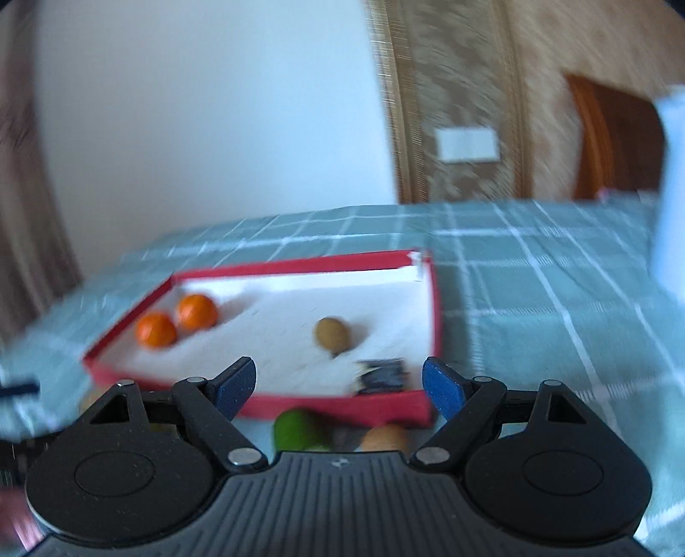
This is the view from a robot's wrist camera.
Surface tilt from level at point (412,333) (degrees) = 3
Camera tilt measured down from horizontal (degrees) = 26
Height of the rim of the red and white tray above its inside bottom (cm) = 3.2
